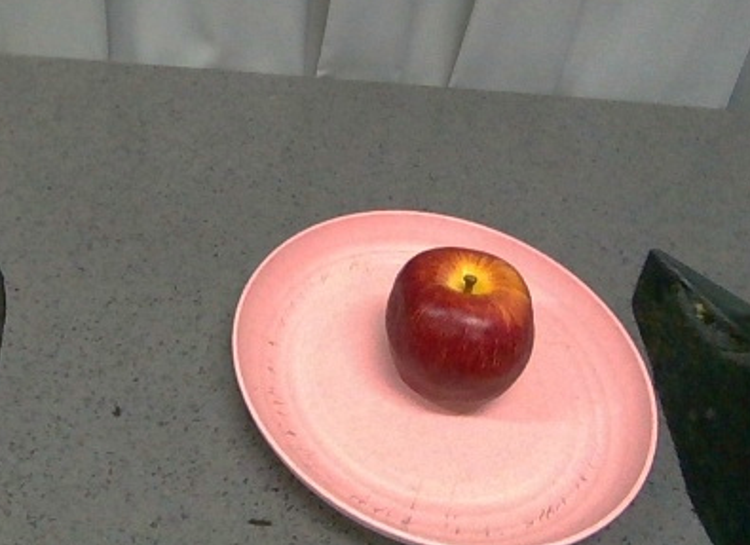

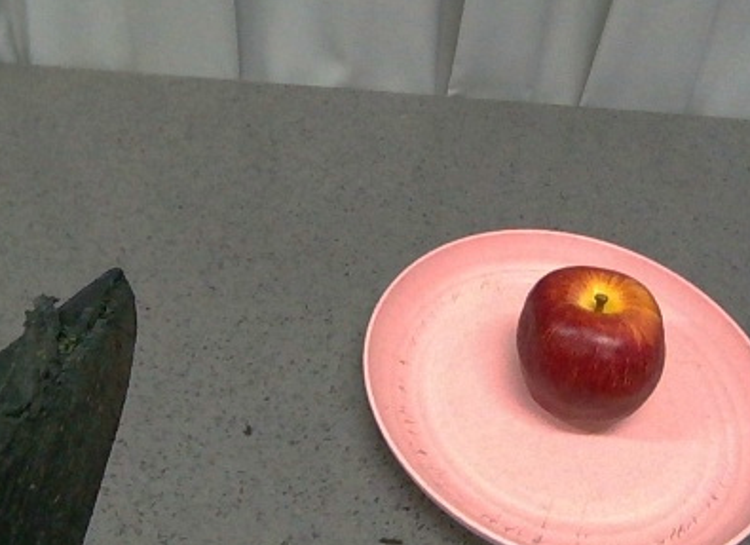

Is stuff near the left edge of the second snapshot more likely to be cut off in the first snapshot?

Yes

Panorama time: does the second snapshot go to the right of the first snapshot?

No

